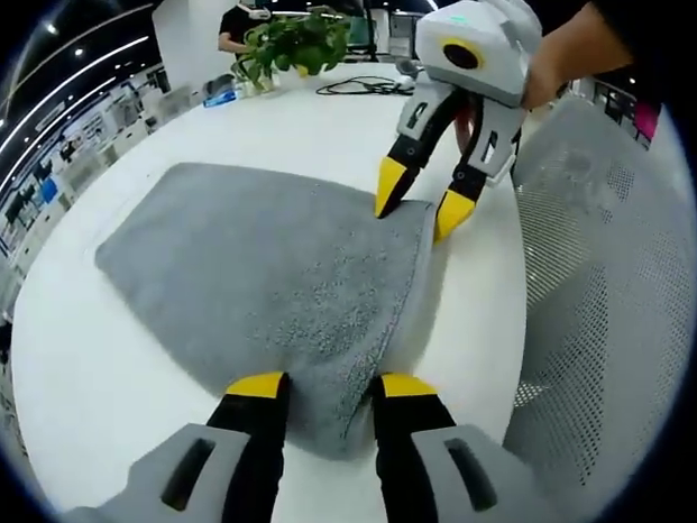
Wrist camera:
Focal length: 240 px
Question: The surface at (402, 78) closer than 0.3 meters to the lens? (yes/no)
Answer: no

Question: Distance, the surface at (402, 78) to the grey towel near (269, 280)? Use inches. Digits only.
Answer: 26.6

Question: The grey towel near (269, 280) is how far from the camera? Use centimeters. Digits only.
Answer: 15.9

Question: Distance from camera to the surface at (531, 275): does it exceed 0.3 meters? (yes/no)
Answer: no

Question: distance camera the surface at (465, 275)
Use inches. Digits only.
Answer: 6.5

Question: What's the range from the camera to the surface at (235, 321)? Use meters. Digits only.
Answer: 0.141

